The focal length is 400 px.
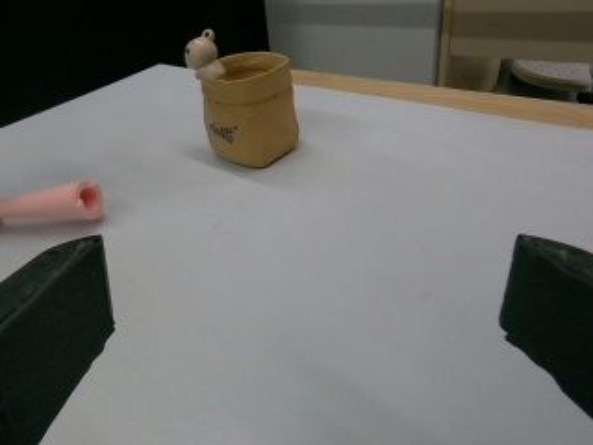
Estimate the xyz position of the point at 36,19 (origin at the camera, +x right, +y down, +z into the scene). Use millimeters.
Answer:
(-715, -558, 1049)

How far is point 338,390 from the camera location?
17.9cm

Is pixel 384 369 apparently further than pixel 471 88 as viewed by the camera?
No

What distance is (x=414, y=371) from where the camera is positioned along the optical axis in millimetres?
182

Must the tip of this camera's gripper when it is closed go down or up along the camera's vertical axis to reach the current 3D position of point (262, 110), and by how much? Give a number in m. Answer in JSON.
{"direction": "up", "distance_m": 0.094}

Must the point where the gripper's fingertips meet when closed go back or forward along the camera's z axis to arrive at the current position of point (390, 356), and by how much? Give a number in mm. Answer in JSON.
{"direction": "forward", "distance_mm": 76}

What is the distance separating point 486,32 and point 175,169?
127.9cm

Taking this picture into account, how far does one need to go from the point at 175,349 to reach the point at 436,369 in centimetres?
12.7

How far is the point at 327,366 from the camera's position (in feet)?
0.620

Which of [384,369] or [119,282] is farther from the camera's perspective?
[119,282]

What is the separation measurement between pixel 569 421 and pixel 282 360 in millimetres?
116

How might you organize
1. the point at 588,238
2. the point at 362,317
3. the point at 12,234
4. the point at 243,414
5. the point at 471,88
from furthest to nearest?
the point at 471,88 → the point at 12,234 → the point at 588,238 → the point at 362,317 → the point at 243,414

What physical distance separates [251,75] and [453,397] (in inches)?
11.60

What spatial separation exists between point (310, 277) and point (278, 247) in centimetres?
3.5

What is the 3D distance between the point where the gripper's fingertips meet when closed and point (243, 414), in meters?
0.101

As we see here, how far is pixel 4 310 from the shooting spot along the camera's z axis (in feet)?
0.194

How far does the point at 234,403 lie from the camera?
0.585 ft

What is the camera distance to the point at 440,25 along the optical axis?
1.326 meters

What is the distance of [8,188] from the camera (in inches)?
14.93

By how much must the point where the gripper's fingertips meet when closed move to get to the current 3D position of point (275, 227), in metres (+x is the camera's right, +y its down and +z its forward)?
(-0.016, -0.003, 0.165)

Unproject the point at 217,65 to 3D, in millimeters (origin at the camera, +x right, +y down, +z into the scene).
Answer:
(-64, -126, 320)

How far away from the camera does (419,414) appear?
167 millimetres

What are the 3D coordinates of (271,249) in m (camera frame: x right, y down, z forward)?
(-0.016, 0.017, 0.259)

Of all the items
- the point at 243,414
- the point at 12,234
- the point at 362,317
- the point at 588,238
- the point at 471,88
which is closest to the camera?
the point at 243,414

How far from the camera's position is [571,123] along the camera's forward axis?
37.4 centimetres

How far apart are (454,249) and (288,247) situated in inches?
3.89
